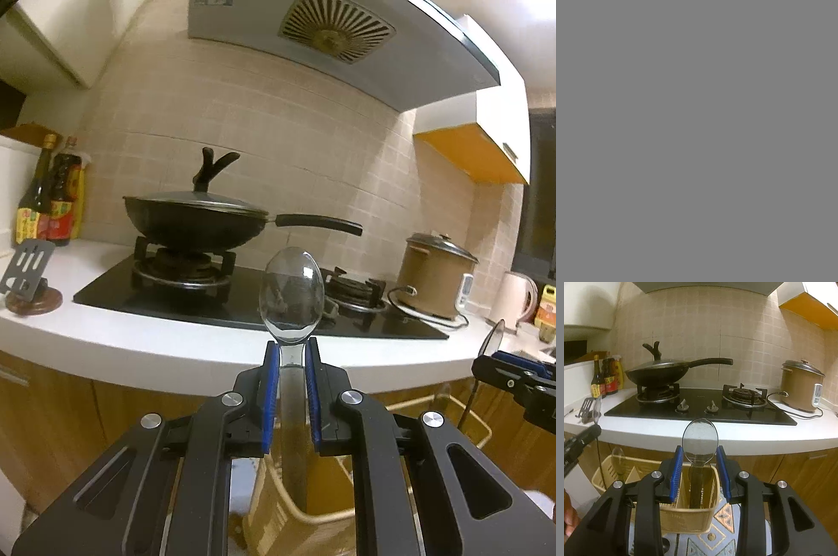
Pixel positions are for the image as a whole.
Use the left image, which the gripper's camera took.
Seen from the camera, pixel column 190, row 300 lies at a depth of 407 mm.
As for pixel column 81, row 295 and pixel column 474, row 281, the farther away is pixel column 474, row 281.
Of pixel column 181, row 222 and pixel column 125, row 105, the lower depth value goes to pixel column 181, row 222.
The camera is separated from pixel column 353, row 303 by 604 mm.
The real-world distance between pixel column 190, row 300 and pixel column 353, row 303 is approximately 375 mm.
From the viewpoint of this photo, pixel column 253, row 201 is 825 mm away.
